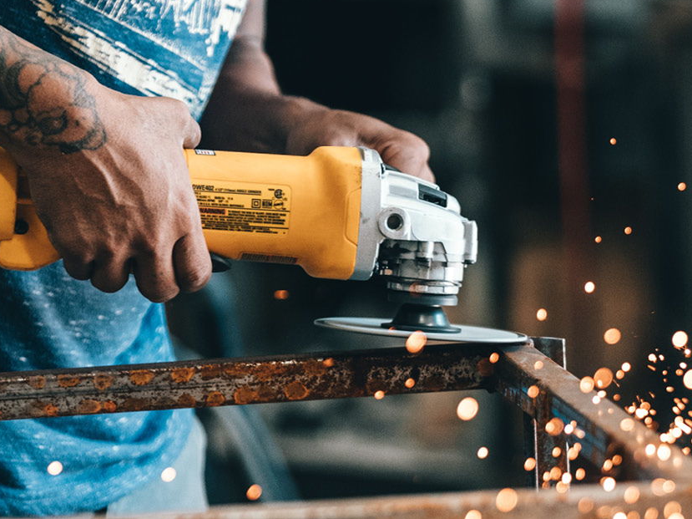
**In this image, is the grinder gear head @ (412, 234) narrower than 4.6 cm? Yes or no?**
No

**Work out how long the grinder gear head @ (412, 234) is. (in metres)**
Approx. 0.096 m

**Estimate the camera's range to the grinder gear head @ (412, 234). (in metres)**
Approx. 0.703 m

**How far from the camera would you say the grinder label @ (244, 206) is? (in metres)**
Approx. 0.686 m

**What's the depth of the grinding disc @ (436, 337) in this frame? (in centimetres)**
Approx. 68.7 cm

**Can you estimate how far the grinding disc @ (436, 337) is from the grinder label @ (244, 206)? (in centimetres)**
Approx. 12.3 cm

